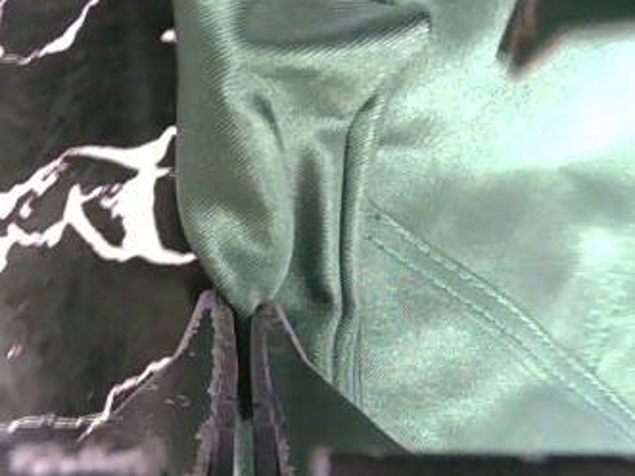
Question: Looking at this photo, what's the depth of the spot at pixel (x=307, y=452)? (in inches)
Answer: 3.0 inches

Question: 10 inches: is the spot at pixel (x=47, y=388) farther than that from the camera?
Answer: no

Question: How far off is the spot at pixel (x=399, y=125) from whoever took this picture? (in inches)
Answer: 6.3 inches

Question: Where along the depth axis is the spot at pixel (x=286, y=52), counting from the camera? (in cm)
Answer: 13.9 centimetres

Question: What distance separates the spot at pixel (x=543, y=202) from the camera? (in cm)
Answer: 17.9 centimetres

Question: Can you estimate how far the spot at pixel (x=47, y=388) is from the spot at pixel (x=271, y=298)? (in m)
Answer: 0.047 metres

